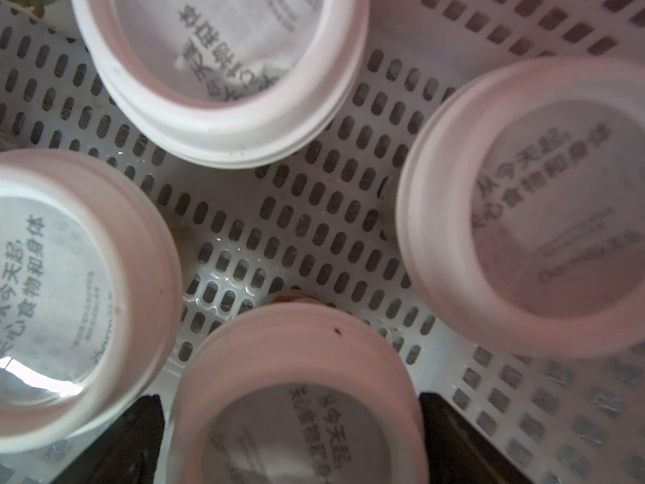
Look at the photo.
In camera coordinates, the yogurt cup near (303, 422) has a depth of eight centimetres.
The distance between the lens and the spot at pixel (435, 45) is fifteen centimetres.
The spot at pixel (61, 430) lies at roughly seven centimetres from the camera.
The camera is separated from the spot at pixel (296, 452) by eight centimetres.
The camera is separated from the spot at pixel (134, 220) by seven centimetres.
